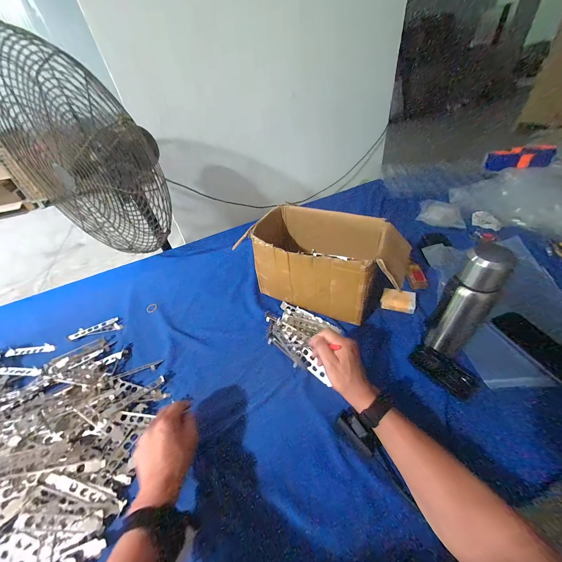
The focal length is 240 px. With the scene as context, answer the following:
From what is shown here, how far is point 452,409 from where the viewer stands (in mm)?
446

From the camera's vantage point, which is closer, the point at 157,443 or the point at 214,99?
the point at 157,443

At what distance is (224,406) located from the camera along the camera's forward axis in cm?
47.8

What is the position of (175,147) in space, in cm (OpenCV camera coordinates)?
(-48.4, -61.2, 111.8)

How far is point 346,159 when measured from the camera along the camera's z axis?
4.636ft

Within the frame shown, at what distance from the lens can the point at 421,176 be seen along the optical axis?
1.081m

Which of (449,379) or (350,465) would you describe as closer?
(350,465)

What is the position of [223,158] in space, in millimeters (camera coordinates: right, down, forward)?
(-299, -633, 1259)

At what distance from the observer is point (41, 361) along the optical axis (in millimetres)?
631

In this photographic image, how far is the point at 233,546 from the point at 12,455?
0.414 metres

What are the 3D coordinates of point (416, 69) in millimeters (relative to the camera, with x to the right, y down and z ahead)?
(648, -1012, 1162)

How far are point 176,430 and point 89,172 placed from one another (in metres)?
0.703

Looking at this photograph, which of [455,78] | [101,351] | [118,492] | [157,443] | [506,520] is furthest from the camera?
[455,78]

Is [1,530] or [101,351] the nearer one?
[1,530]

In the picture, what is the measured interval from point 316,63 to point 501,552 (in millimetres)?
1572

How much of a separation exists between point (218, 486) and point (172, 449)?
113 millimetres

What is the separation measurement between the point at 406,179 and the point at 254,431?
123.2 cm

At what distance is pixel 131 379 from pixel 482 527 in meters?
0.637

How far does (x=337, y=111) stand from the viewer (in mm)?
1258

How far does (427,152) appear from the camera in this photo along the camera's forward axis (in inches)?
44.07

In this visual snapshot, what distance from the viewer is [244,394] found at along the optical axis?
0.496 m

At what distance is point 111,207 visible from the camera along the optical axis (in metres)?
0.725

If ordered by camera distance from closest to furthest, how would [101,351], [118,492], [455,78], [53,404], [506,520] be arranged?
[506,520], [118,492], [53,404], [101,351], [455,78]
